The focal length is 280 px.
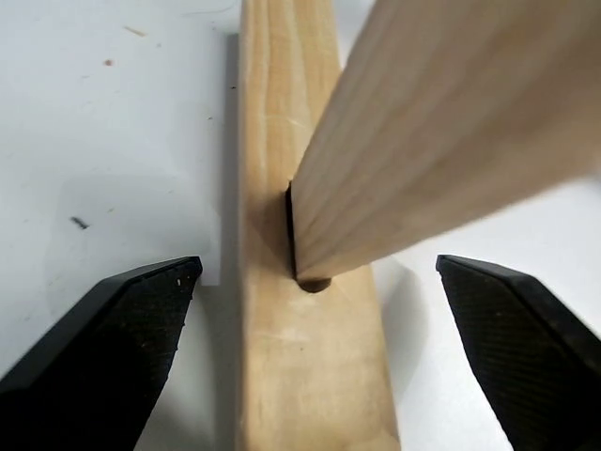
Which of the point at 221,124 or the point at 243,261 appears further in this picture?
the point at 221,124

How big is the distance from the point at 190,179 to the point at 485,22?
111mm

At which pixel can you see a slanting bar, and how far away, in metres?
[441, 122], 0.033 metres

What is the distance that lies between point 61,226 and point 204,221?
0.158 feet

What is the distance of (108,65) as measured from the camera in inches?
5.15

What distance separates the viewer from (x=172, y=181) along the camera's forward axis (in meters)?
0.115

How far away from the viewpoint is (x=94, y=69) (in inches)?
5.10

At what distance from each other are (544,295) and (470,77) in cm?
5.5

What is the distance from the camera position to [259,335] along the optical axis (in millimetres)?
73

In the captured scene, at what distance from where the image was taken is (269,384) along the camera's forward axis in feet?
0.243

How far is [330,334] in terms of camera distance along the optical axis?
0.081 m

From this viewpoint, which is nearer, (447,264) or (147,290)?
(147,290)

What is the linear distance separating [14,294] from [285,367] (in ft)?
0.305

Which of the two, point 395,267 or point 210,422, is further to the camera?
point 395,267

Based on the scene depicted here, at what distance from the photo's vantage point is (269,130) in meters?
0.095

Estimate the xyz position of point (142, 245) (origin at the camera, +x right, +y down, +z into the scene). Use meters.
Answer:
(-0.061, 0.000, 0.104)

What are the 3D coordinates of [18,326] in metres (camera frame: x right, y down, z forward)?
(-0.093, 0.026, 0.090)

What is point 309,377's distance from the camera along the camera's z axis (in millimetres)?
77
